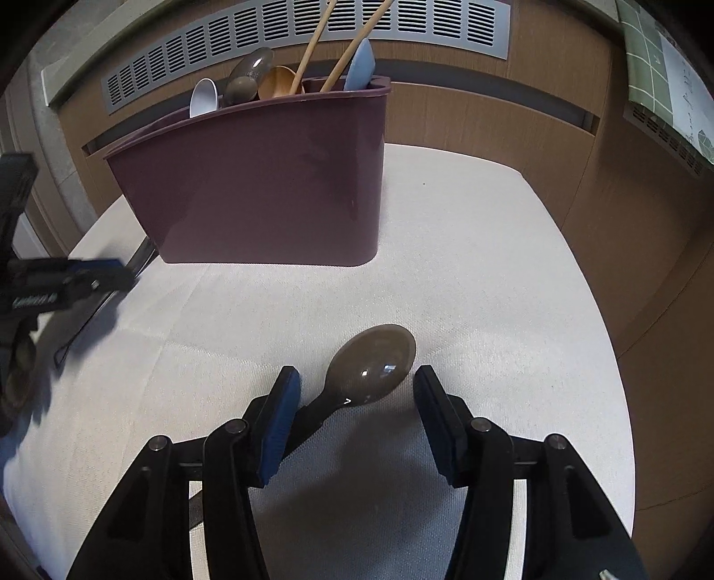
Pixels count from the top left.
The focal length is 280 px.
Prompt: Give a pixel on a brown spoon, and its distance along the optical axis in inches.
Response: <372, 364>, 4.6 inches

